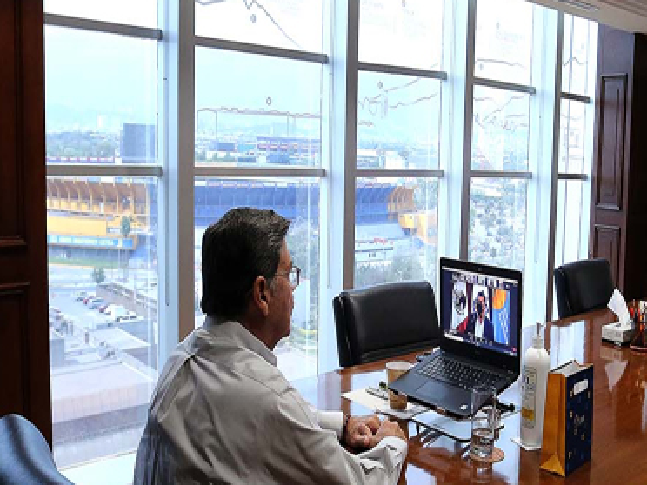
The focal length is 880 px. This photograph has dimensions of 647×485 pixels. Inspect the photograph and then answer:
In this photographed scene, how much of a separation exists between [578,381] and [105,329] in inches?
116

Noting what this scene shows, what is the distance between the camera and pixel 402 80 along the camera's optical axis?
220 inches

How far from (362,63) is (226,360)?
392cm

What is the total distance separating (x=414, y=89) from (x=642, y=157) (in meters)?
1.91

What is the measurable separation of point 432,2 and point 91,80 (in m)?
2.46

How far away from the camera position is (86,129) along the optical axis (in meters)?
4.17

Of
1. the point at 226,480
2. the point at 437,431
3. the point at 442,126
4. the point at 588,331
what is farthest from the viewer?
the point at 442,126

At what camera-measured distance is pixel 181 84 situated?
14.5 feet

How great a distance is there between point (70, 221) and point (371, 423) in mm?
2527

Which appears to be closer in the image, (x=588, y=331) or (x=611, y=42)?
(x=588, y=331)

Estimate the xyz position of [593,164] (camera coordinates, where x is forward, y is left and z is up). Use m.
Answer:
(6.55, -2.06, 0.60)

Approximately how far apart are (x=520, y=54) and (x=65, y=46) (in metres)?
3.46

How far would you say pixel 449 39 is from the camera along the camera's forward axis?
5.87m

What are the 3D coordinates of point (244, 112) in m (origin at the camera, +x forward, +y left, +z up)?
(4.79, 0.39, 0.67)

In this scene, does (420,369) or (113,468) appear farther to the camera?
(113,468)

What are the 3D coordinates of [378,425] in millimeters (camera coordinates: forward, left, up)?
(2007, -126, -422)

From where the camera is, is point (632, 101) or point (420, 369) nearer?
point (420, 369)

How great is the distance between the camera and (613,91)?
6.34 meters

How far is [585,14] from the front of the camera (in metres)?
5.65

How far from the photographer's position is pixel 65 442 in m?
4.18

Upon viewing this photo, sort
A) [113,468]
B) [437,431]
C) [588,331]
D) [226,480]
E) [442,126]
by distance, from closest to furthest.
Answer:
[226,480], [437,431], [588,331], [113,468], [442,126]

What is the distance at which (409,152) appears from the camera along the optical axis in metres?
5.69

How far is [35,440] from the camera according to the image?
1.51 metres
